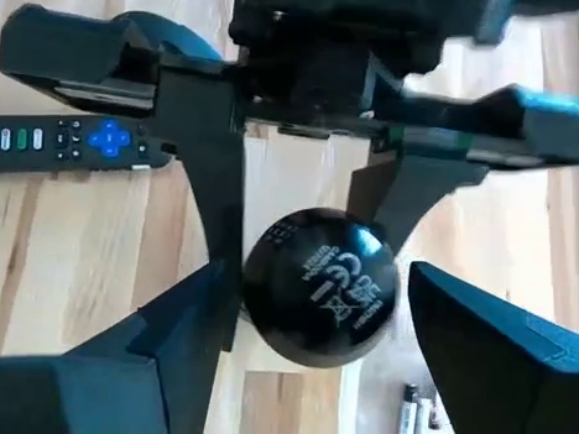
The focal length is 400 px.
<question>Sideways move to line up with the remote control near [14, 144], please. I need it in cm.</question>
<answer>left by 21 centimeters</answer>
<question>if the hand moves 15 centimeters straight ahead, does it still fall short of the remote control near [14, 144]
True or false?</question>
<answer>true</answer>
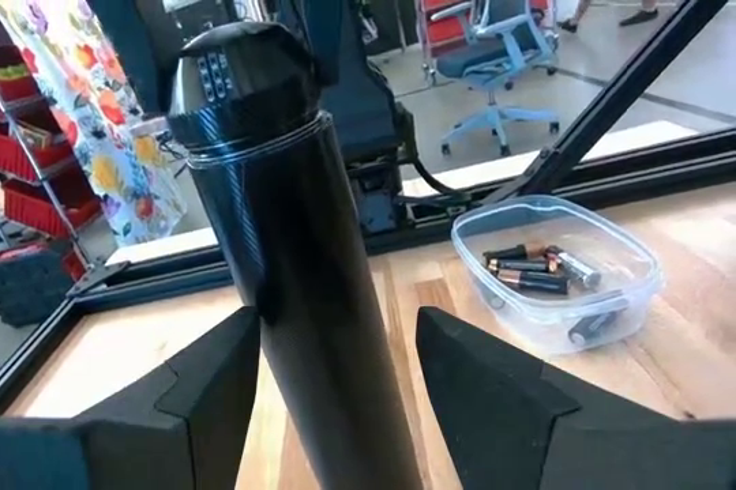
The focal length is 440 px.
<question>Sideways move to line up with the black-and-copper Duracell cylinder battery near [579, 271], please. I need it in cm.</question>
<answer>right by 19 centimeters</answer>
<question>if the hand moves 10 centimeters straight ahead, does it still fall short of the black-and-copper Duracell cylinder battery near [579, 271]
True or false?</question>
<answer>true</answer>
